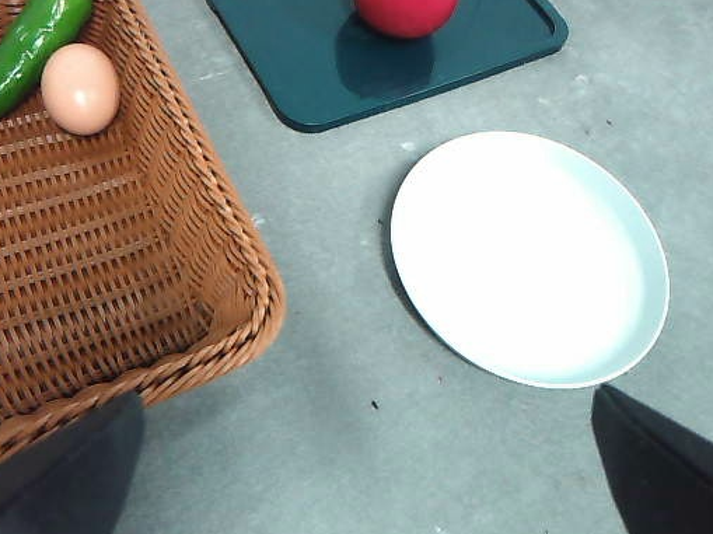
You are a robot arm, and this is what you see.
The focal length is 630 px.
gripper line to the green pepper, vertical (wrist cam) (centimetres; use signs: + is down): -4.8
wrist-cam TCP alignment to the egg (centimetres; use signs: + is right and down): (-16.9, -3.1)
the green pepper left or right of hand: left
